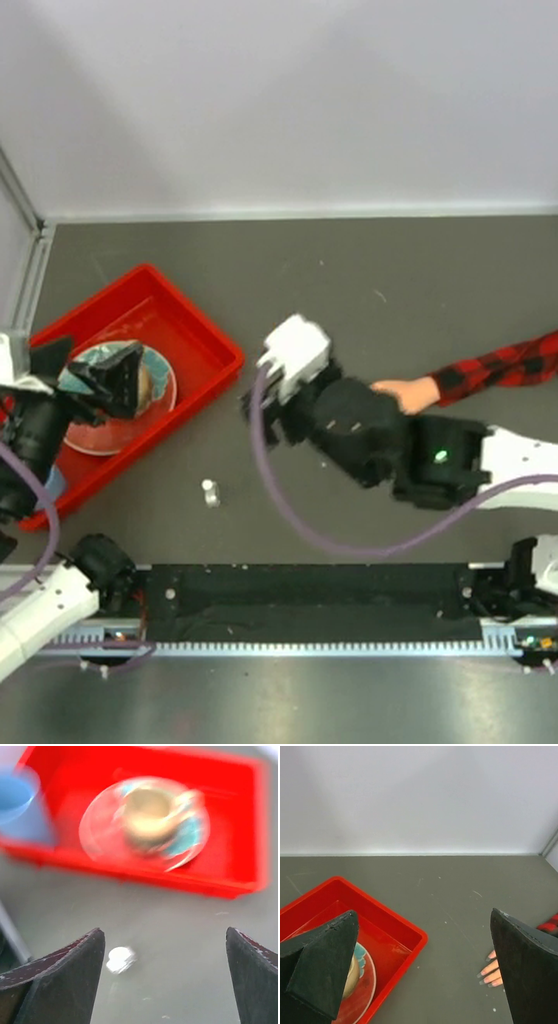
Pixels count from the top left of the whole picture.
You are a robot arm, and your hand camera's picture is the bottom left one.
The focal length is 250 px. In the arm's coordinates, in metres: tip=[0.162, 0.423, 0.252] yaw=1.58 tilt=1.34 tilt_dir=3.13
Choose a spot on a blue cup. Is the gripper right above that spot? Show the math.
Blue cup: pixel (7, 802)
Going straight down, the gripper lands at: (152, 987)
Error right in the image ≈ -0.228 m
Error up in the image ≈ 0.245 m
Image right, in the arm's axes = (cos(yaw), sin(yaw)) = (cos(1.58), sin(1.58)) = (-0.009, 1.000)
Image up, in the arm's axes = (-sin(yaw), cos(yaw)) = (-1.000, -0.009)
Move = error right × image right + error up × image up = -0.228 × (-0.009, 1.000) + 0.245 × (-1.000, -0.009) = (-0.243, -0.230) m
Target = tip + move = (0.162, 0.423) + (-0.243, -0.230) = (-0.081, 0.193) m
Length of the move = √((-0.243)² + (-0.230)²) = 0.335 m
Lined up (within 0.02 m)? 0.335 ≥ 0.02, so no
